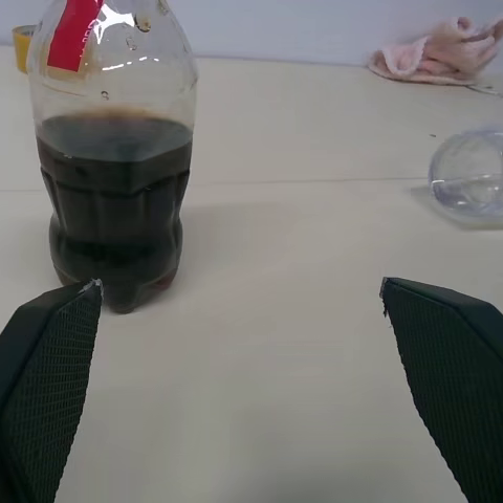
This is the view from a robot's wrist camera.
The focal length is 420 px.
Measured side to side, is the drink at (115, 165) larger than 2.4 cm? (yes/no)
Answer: Yes
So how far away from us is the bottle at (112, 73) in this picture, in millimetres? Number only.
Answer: 138
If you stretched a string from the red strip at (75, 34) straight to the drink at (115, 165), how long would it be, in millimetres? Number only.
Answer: 43
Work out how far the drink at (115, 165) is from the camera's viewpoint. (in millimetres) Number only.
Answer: 150
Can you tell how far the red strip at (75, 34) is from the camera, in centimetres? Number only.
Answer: 13.1
